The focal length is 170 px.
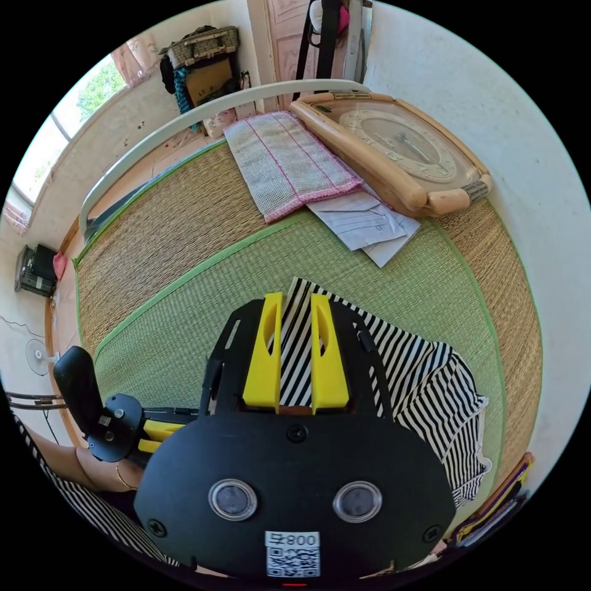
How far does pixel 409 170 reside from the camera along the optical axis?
19.9 cm

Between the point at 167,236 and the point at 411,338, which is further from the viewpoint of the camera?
the point at 167,236

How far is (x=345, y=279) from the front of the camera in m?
0.203

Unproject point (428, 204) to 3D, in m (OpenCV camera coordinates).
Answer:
(0.165, -0.119, 0.161)

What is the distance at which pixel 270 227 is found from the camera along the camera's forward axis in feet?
0.716

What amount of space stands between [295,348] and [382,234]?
0.181 metres

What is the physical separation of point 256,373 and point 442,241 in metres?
0.311

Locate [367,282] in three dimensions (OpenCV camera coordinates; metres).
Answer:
(0.085, -0.020, 0.202)

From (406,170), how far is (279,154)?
210mm

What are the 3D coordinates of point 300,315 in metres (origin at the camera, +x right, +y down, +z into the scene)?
(0.003, 0.019, 0.196)

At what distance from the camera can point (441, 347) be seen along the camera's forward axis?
0.566ft

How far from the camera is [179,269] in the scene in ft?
0.700

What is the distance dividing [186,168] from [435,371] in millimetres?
552

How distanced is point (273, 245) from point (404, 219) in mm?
196

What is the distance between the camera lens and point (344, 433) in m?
0.044

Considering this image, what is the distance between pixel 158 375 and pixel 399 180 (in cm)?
41.2

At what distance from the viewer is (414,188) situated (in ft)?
0.511

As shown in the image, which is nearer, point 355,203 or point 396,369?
point 396,369

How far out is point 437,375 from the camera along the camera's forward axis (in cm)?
16.5

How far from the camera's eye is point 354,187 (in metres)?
0.214
